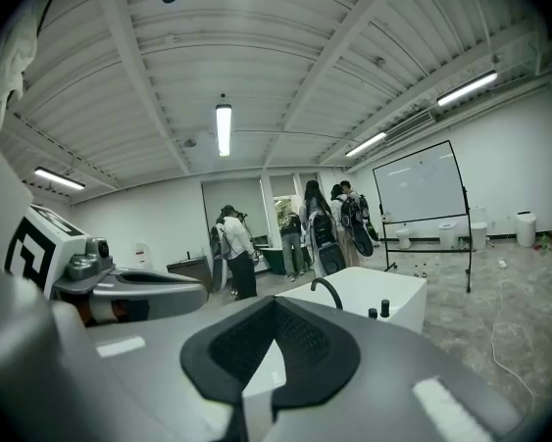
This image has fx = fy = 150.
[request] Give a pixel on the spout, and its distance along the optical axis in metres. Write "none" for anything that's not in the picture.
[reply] (332, 291), 0.49 meters
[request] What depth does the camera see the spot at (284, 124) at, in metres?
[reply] Seen from the camera, the spot at (284, 124) lies at a depth of 2.19 meters.
